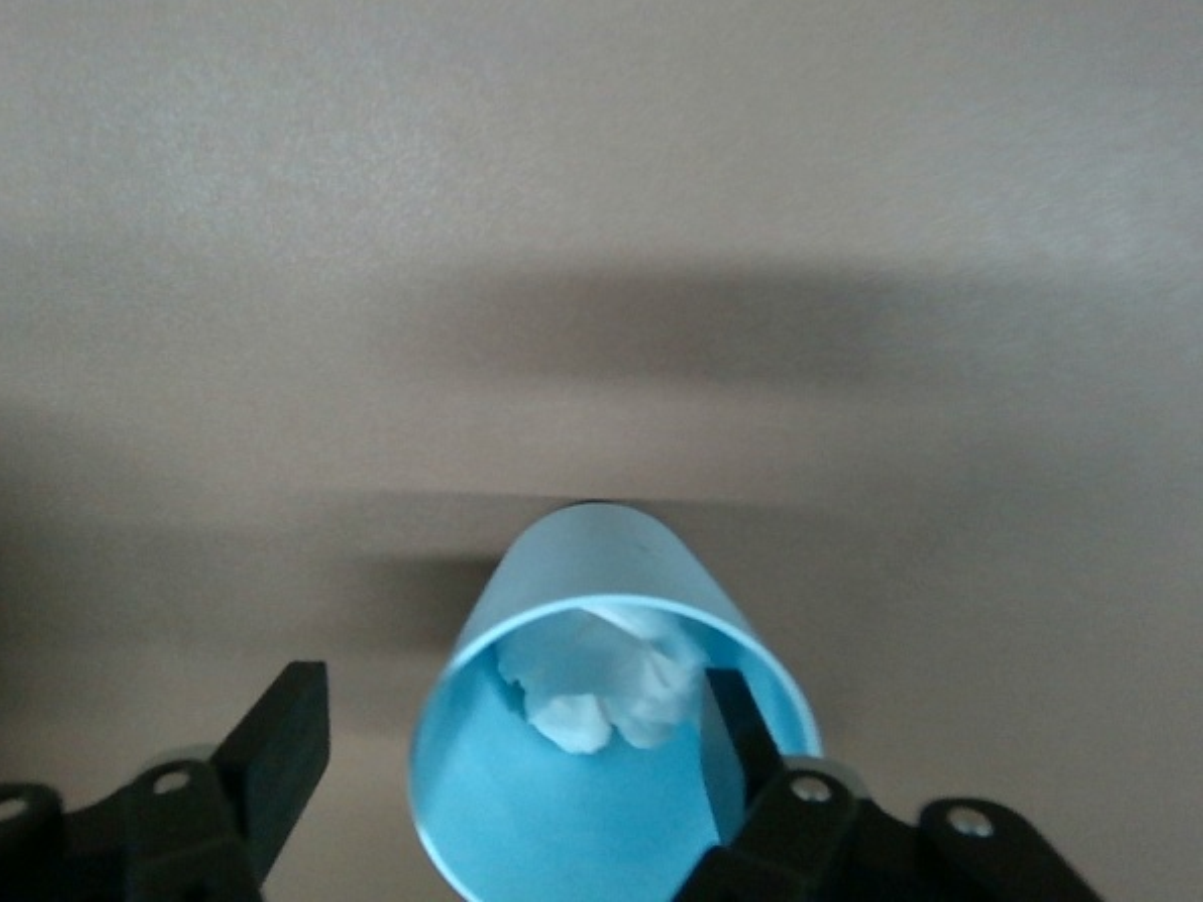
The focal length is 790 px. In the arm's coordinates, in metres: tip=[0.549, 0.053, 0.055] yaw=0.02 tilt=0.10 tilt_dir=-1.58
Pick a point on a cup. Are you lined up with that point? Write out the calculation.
Cup: pixel (517, 802)
Going straight down, the gripper lands at: (523, 646)
Error right in the image ~ -0.002 m
Error up in the image ~ -0.029 m
Image right, in the arm's axes = (cos(yaw), sin(yaw)) = (cos(0.02), sin(0.02)) = (1.000, 0.020)
Image up, in the arm's axes = (-sin(yaw), cos(yaw)) = (-0.020, 1.000)
Move = error right * image right + error up * image up = -0.002 * (1.000, 0.020) + (-0.029) * (-0.020, 1.000) = (-0.001, -0.029) m
New position = tip + move = (0.549, 0.053) + (-0.001, -0.029) = (0.548, 0.024) m
Length of the move = sqrt((-0.001)**2 + (-0.029)**2) = 0.029 m
Lined up (within 0.02 m)? 0.029 >= 0.02, so no
